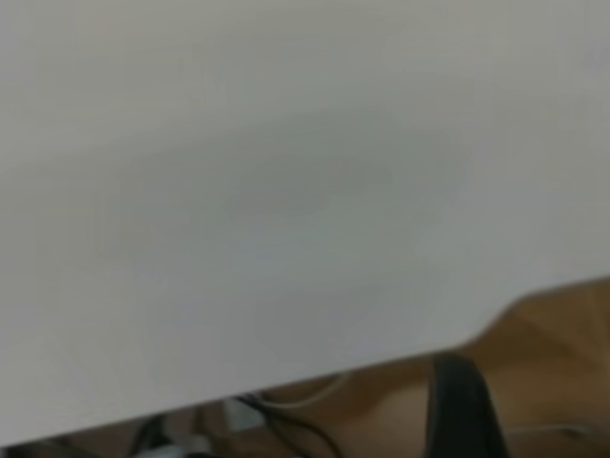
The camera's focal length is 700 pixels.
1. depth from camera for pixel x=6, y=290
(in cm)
about 48.3cm
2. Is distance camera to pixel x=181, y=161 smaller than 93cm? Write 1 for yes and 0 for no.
1
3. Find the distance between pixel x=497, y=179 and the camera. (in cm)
about 47.6cm
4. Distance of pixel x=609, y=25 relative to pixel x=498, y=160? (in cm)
about 13.0cm
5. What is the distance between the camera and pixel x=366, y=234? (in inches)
about 18.6in
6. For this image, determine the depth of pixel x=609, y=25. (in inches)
about 19.6in
